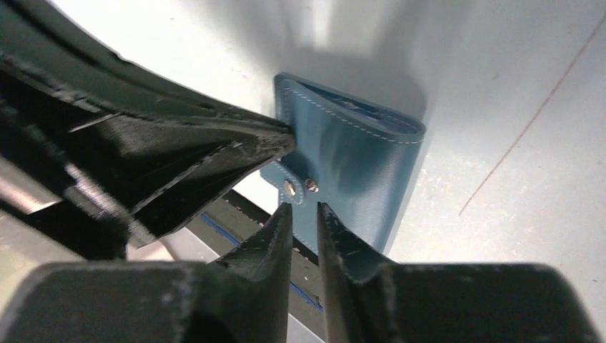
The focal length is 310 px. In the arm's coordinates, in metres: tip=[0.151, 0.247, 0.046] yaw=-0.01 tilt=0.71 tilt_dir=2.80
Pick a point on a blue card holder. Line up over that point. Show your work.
Blue card holder: at (346, 169)
Spot straight below the gripper: (325, 189)
Offset right in the picture ≈ 0.011 m
Offset up in the picture ≈ 0.018 m
Picture right, in the arm's axes = (cos(yaw), sin(yaw)) = (cos(-0.01), sin(-0.01)) = (1.000, -0.010)
Picture up, in the arm's axes = (-sin(yaw), cos(yaw)) = (0.010, 1.000)
Move = offset right · picture right + offset up · picture up = 0.011 · (1.000, -0.010) + 0.018 · (0.010, 1.000) = (0.011, 0.018) m
New position = tip + move = (0.151, 0.247) + (0.011, 0.018) = (0.162, 0.265) m
Distance to move = √(0.011² + 0.018²) = 0.021 m
Already lined up (within 0.02 m)? 0.021 ≥ 0.02, so no
